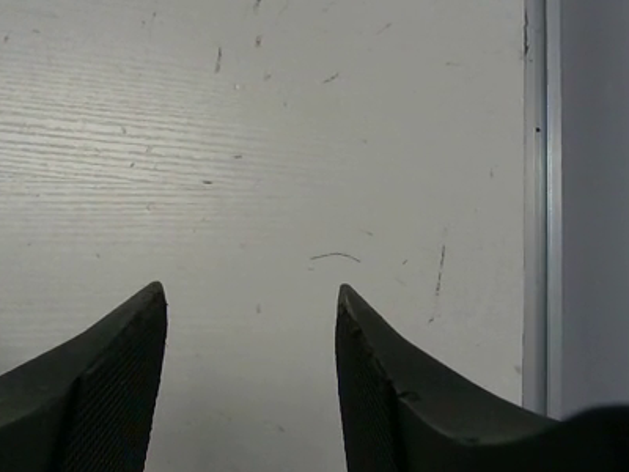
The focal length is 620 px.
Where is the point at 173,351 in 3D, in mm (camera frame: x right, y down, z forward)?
(-75, 61, 322)

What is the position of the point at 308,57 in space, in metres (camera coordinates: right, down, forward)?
(-0.003, -0.101, 0.349)

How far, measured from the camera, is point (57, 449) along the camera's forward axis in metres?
0.075

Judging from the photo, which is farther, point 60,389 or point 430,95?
point 430,95

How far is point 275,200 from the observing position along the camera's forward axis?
34.0cm

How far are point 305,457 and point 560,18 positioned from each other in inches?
12.52

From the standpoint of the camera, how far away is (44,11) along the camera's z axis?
0.313 m

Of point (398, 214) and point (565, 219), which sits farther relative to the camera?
point (565, 219)

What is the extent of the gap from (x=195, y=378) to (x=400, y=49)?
0.220 m

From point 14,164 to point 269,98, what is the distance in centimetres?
13.9

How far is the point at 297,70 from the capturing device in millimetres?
347

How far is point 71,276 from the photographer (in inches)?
12.23

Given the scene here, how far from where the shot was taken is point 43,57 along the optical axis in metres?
0.312

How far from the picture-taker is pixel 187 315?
12.79 inches

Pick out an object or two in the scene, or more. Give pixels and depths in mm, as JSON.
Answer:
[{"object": "metal rail", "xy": [533, 126], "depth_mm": 388}]

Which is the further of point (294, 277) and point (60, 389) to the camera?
point (294, 277)

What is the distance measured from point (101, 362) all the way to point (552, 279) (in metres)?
0.354

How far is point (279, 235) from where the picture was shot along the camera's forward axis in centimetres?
34.0
